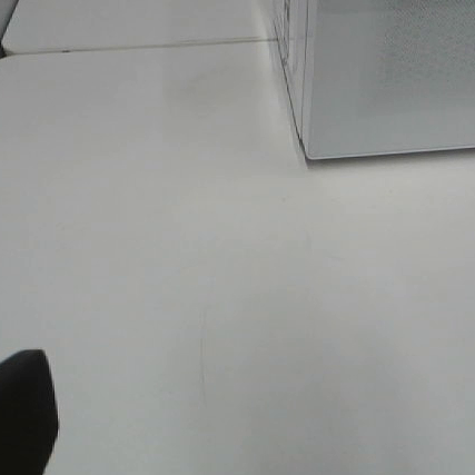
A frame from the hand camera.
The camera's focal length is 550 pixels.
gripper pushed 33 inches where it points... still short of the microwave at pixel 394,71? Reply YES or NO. NO
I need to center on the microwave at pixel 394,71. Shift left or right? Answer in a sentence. To grasp the microwave at pixel 394,71, the jaws have to slide right.
